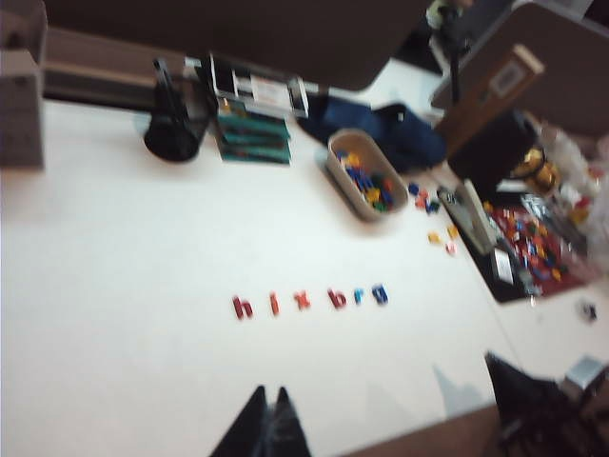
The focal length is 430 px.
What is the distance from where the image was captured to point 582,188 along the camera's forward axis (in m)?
1.18

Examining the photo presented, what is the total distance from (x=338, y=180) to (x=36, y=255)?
48.8cm

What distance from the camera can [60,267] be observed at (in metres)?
0.51

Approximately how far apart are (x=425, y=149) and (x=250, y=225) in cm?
41.0

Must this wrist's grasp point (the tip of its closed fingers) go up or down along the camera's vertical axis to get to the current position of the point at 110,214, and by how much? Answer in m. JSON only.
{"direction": "up", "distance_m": 0.058}

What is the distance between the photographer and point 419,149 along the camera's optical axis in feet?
2.83

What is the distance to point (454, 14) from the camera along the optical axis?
4.339 ft

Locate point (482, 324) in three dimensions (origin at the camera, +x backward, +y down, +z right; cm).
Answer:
(-79.0, 17.2, 31.0)

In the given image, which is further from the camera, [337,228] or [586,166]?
[586,166]

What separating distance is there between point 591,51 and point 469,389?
0.87 m

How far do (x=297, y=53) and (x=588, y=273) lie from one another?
846 mm

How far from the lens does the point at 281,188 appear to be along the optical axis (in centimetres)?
74.2

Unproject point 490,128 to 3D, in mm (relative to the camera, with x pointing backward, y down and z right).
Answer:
(-953, -223, 390)

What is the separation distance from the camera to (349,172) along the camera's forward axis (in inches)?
32.10

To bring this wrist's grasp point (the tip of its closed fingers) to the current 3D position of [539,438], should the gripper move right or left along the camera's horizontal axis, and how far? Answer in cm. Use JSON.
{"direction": "right", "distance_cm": 27.9}

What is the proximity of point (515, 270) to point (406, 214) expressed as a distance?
267mm

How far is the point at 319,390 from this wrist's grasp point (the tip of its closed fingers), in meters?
0.51

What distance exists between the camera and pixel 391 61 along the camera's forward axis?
1.20 m

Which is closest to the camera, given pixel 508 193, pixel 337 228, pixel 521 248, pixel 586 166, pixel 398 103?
pixel 337 228

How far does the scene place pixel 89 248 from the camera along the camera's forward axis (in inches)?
21.06

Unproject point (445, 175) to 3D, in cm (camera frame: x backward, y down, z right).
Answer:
(-100.9, -12.6, 31.0)

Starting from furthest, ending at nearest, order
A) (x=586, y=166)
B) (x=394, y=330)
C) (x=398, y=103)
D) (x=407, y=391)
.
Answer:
(x=586, y=166)
(x=398, y=103)
(x=394, y=330)
(x=407, y=391)

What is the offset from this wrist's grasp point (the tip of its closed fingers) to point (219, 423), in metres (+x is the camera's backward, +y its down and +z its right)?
(-0.400, 0.183, -0.097)

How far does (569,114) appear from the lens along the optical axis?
1261 millimetres

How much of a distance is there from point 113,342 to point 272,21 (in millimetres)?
574

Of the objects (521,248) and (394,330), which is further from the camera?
(521,248)
